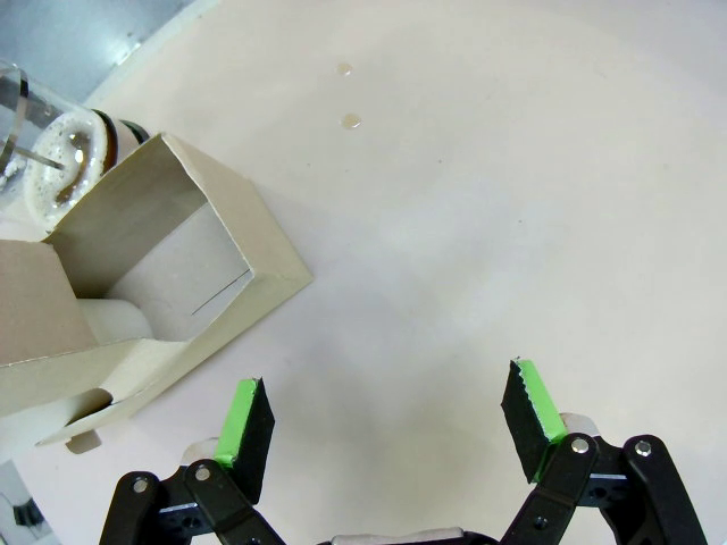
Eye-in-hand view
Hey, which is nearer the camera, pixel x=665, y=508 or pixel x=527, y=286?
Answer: pixel x=665, y=508
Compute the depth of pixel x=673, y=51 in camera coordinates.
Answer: about 21.9 centimeters
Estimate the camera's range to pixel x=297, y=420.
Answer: about 24.7 centimeters
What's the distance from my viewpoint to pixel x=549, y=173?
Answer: about 23.2 centimeters
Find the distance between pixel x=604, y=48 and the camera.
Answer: about 22.8 centimeters
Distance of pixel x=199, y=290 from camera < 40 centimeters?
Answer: yes
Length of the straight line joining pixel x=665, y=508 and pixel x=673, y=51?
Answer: about 32.8 centimeters
